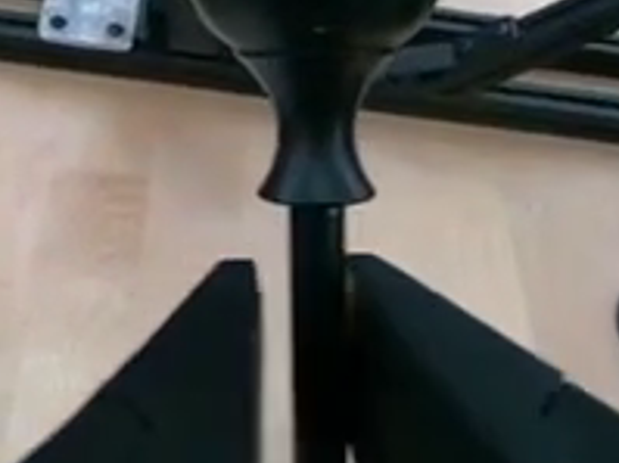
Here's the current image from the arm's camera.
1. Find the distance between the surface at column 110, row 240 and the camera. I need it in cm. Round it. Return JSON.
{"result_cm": 47}
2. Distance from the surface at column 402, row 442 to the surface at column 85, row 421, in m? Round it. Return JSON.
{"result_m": 0.03}
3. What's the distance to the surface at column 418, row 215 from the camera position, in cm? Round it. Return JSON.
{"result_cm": 52}
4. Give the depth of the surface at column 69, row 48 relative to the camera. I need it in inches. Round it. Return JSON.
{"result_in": 20}
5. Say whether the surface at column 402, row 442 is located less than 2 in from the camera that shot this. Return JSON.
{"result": false}
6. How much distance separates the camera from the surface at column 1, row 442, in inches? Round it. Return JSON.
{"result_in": 16}
